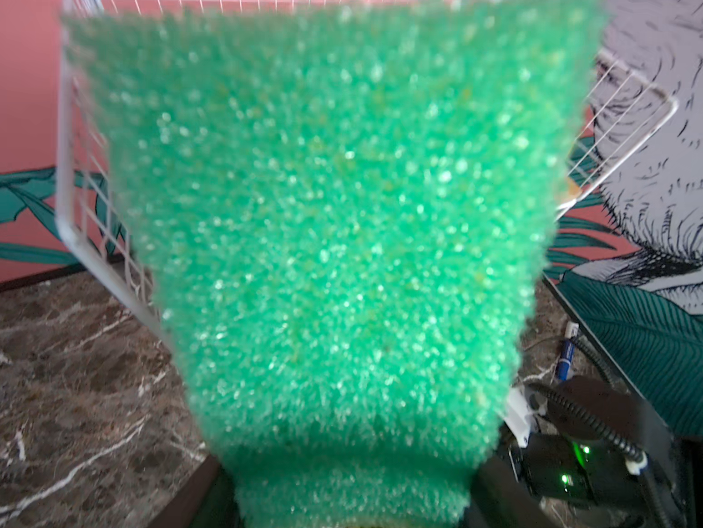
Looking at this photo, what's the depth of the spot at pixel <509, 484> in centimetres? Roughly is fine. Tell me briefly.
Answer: The spot at pixel <509, 484> sits about 7 cm away.
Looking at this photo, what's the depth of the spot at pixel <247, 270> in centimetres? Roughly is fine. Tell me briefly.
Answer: The spot at pixel <247, 270> sits about 5 cm away.
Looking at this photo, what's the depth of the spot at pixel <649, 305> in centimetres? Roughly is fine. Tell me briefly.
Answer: The spot at pixel <649, 305> sits about 62 cm away.
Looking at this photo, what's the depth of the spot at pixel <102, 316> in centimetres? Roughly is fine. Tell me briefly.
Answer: The spot at pixel <102, 316> sits about 53 cm away.
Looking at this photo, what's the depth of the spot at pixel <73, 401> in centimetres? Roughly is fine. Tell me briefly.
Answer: The spot at pixel <73, 401> sits about 46 cm away.
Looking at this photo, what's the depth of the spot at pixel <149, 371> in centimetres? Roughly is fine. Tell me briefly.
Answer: The spot at pixel <149, 371> sits about 50 cm away.
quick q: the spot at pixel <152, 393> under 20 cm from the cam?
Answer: no
